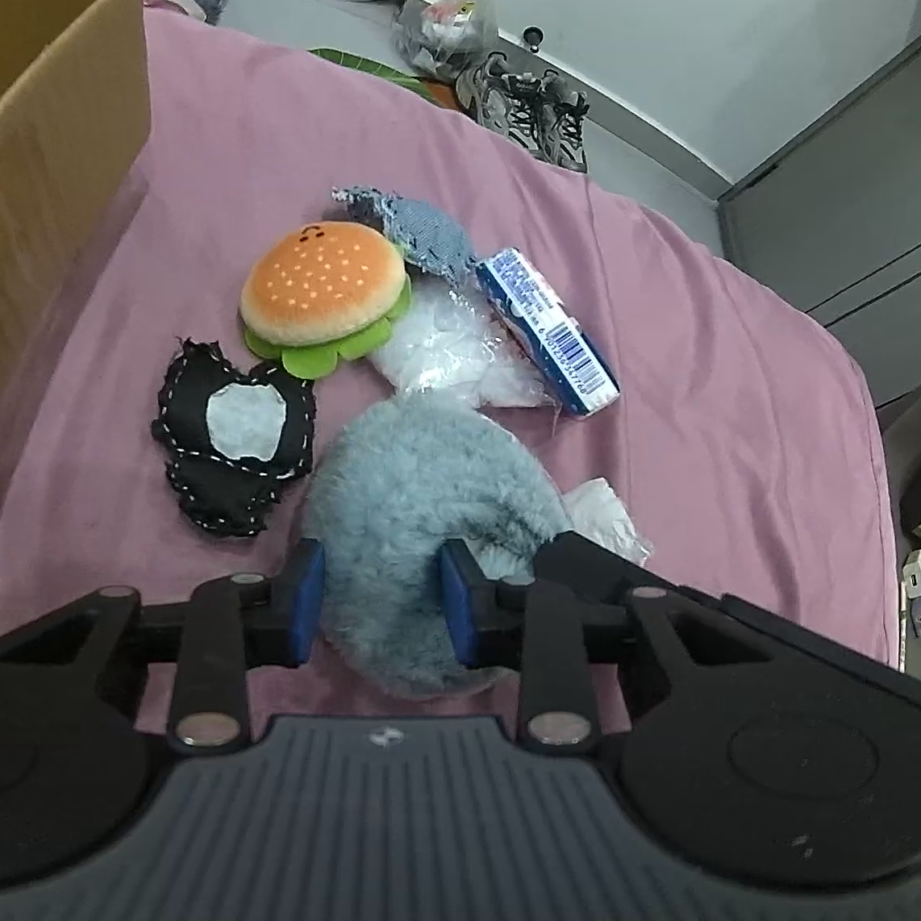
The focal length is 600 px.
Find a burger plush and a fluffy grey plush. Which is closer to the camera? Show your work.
Burger plush: at (322, 297), depth ≈ 19.2 cm
Fluffy grey plush: at (418, 485), depth ≈ 14.4 cm
Comparison: 14.4 < 19.2
Closer to the camera: fluffy grey plush
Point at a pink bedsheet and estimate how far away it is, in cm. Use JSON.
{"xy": [672, 323], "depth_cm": 30.0}
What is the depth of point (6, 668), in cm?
6.4
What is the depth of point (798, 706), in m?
0.054
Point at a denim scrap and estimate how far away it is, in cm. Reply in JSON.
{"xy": [418, 235], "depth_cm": 22.0}
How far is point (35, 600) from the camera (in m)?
0.154
